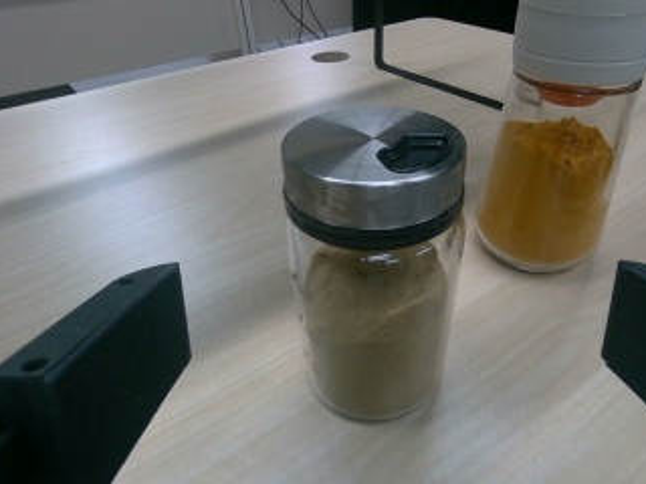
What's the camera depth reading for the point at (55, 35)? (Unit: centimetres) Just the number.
135.4

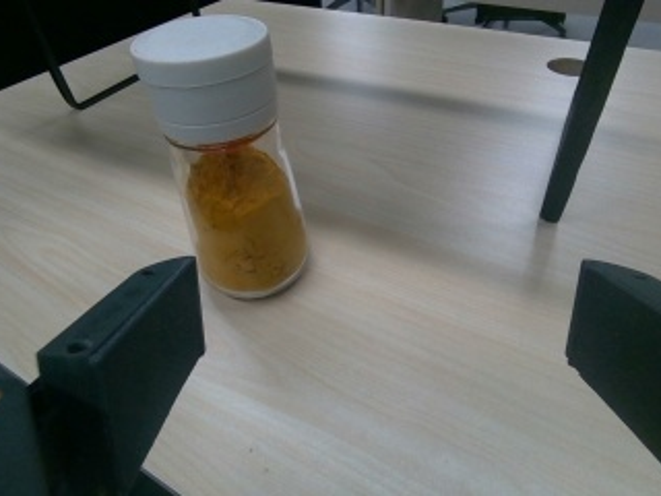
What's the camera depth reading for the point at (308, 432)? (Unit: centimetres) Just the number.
15.6

